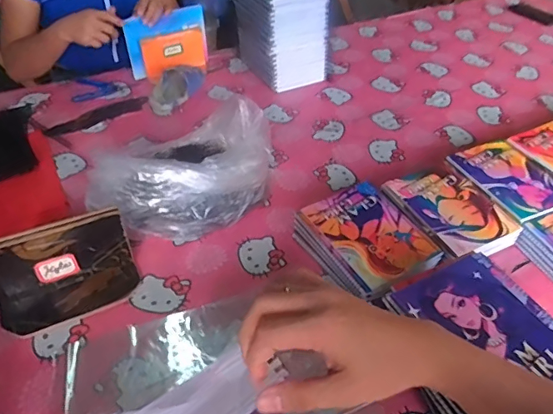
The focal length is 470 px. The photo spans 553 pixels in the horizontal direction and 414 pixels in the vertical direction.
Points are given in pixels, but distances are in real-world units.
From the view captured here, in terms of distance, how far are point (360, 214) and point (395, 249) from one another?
0.324 feet

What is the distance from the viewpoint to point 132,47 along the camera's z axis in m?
1.17

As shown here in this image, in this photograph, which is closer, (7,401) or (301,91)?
(7,401)

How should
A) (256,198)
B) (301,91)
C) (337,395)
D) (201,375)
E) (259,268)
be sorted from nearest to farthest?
(337,395)
(201,375)
(259,268)
(256,198)
(301,91)

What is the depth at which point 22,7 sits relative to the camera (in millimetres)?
1184

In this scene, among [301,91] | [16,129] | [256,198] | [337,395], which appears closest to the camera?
[337,395]

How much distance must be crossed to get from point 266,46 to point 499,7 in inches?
38.84

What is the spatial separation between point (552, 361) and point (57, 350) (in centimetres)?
64.8

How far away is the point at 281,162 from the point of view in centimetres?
100.2

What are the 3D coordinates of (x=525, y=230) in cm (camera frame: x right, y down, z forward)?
(43.3, 4.1, 80.9)

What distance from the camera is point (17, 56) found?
1179mm

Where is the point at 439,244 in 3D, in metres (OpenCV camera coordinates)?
(0.268, 0.062, 0.768)

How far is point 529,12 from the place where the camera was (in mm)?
1754

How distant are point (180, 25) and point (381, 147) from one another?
596 millimetres

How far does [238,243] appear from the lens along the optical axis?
0.83 metres

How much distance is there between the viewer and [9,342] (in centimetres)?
68.7

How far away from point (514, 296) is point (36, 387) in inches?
25.36

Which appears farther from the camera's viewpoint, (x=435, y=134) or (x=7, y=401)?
(x=435, y=134)

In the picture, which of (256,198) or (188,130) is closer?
(256,198)

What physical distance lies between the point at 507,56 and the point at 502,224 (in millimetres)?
826

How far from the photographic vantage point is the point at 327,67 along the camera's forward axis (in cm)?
126.7

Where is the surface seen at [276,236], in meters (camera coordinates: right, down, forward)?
(0.000, 0.052, 0.840)

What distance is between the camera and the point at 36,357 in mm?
671
